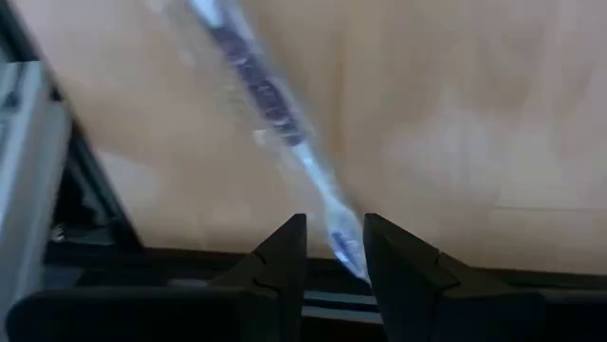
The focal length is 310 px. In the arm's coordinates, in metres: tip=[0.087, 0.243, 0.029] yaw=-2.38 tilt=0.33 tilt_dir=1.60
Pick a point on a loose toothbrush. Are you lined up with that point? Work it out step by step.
Loose toothbrush: at (275, 120)
Where the gripper would land: (345, 177)
Gap right in the picture ~ -0.030 m
Gap up in the picture ~ 0.024 m
Picture right, in the arm's axes = (cos(yaw), sin(yaw)) = (cos(-2.38), sin(-2.38)) = (-0.724, -0.690)
Picture up, in the arm's axes = (-sin(yaw), cos(yaw)) = (0.690, -0.724)
Move = gap right * picture right + gap up * picture up = -0.030 * (-0.724, -0.690) + 0.024 * (0.690, -0.724) = (0.038, 0.003) m
New position = tip + move = (0.087, 0.243) + (0.038, 0.003) = (0.125, 0.246) m
Distance to move = sqrt(0.038**2 + 0.003**2) = 0.038 m
Lined up (within 0.02 m)? 0.038 >= 0.02, so no
